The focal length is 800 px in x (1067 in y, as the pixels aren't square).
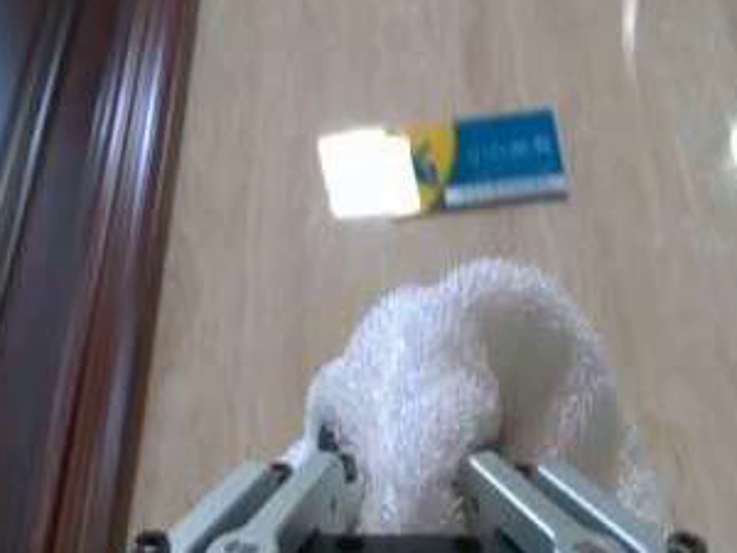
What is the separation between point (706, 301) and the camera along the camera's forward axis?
52.9 cm

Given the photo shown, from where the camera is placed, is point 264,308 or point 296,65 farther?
point 296,65

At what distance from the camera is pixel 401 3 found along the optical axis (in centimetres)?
66.0

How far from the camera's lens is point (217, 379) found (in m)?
0.517

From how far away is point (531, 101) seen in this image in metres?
0.598

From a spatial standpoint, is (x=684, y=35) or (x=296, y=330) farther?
(x=684, y=35)

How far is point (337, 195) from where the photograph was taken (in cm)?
57.6

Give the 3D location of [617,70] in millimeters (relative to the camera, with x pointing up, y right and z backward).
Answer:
(119, 189, -609)

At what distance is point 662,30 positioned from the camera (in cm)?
62.1

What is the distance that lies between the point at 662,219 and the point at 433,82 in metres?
0.183

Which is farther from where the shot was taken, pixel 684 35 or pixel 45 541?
pixel 684 35

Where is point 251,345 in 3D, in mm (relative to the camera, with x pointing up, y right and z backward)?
(-32, -77, -526)

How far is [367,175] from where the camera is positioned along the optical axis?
0.579 meters

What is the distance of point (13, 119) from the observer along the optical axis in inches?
30.26

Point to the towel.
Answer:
[480, 357]

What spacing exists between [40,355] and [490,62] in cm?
39.7

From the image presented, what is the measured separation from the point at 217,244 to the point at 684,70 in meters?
0.362

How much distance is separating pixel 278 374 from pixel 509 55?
0.872ft
